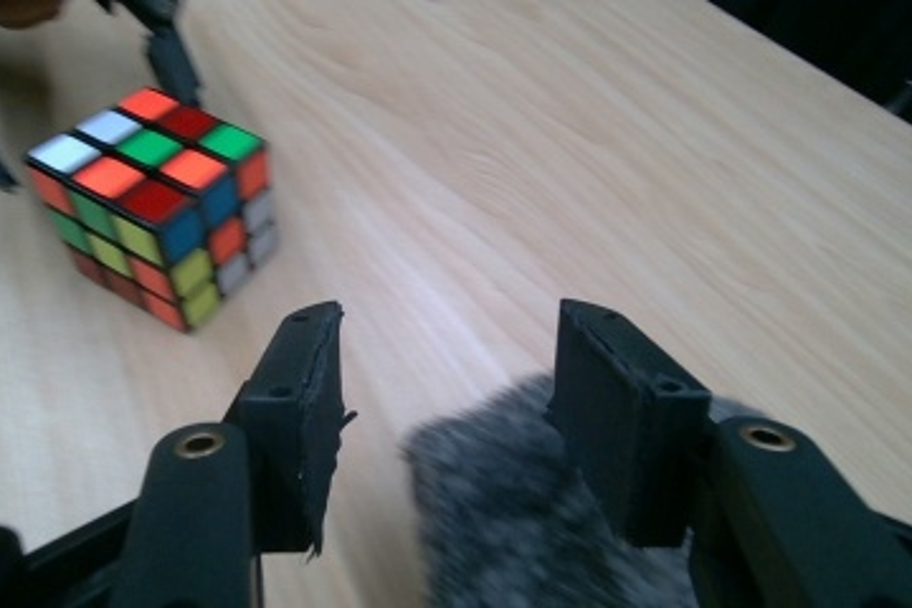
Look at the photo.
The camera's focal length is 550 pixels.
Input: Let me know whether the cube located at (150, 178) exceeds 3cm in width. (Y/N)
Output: Y
